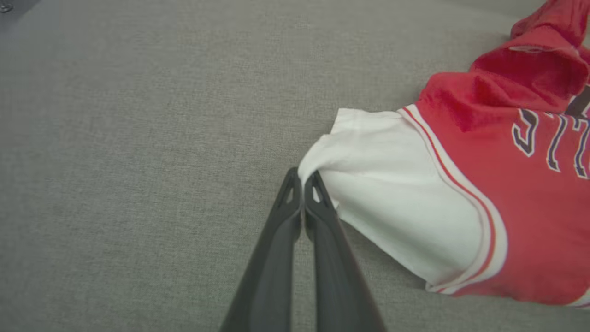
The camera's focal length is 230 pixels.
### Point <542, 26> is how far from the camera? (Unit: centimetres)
approximately 20.1 centimetres

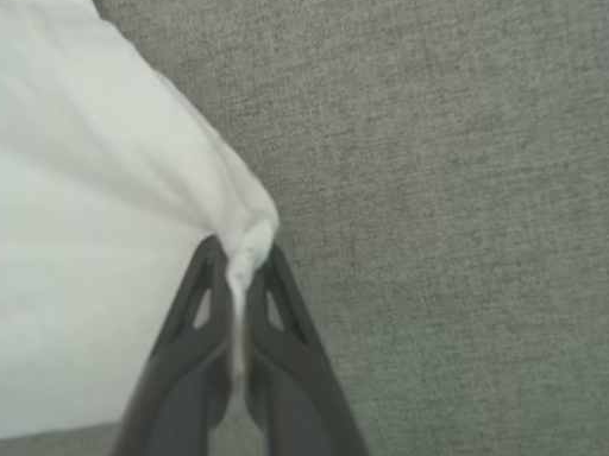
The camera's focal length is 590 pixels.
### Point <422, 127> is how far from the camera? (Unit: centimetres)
approximately 14.4 centimetres

